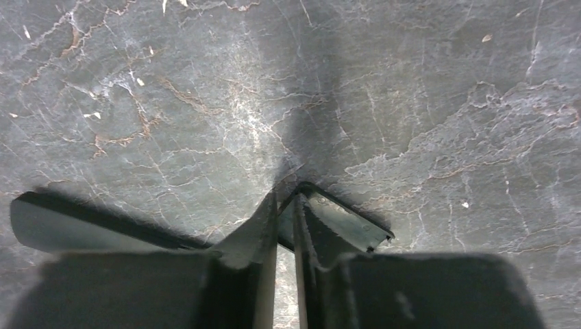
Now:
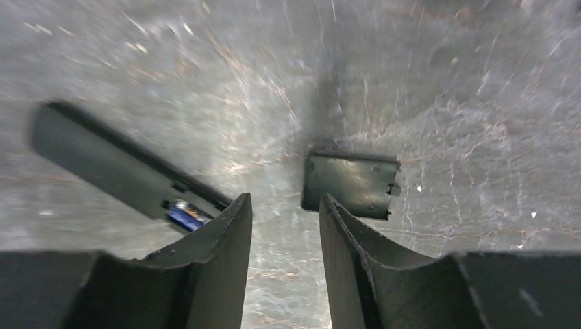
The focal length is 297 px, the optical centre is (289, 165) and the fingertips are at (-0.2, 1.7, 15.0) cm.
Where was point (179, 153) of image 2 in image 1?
[174, 216]
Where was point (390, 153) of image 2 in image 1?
[421, 172]
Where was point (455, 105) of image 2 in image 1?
[497, 96]
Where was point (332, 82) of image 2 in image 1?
[327, 103]
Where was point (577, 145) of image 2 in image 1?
out of view
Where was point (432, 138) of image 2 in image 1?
[472, 143]
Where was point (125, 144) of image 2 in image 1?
[116, 219]
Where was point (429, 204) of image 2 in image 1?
[482, 220]
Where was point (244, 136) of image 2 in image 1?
[239, 186]
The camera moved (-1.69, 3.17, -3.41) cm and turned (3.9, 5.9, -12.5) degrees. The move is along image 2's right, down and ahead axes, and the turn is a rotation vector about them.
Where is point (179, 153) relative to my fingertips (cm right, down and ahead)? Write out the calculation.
Match in image 1: (174, 216)
Lens distortion: small
Corrected for the turn = (174, 216) rotated by (-3.9, -5.9, 12.5) degrees = (125, 209)
Shift in y = 209 - 153 = 56 px
Pixels from centre = 209 - 165 = 44 px
Depth = (focal length × move down - pixels from centre × move ahead) / shift = (297 × 3.17 - 44 × (-3.41)) / 56 = (941.49 - (-150.04)) / 56 = 1091.53 / 56 = 19.5 cm
Right of the camera = (x - centre x) × depth / focal length = (179 - 289) × 19.5 / 297 = -7.2 cm
Down from the camera = (y - centre y) × depth / focal length = (153 - 165) × 19.5 / 297 = -0.8 cm
Offset = (right, down, depth) - fingertips = (-7.2, -0.8, 19.5) - (-0.2, 1.7, 15.0) = (-7.0, -2.5, 4.5) cm
Between the fingers? no
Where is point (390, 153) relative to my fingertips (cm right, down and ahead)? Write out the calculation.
Match in image 1: (421, 172)
Lens distortion: small
Corrected for the turn = (421, 172) rotated by (-3.9, -5.9, 12.5) degrees = (380, 216)
Shift in y = 216 - 153 = 63 px
Pixels from centre = 216 - 165 = 51 px
Depth = (focal length × move down - pixels from centre × move ahead) / shift = (297 × 3.17 - 51 × (-3.41)) / 63 = (941.49 - (-173.91)) / 63 = 1115.4 / 63 = 17.7 cm
Right of the camera = (x - centre x) × depth / focal length = (390 - 289) × 17.7 / 297 = 6.0 cm
Down from the camera = (y - centre y) × depth / focal length = (153 - 165) × 17.7 / 297 = -0.7 cm
Offset = (right, down, depth) - fingertips = (6.0, -0.7, 17.7) - (-0.2, 1.7, 15.0) = (6.2, -2.4, 2.7) cm
Between the fingers? no
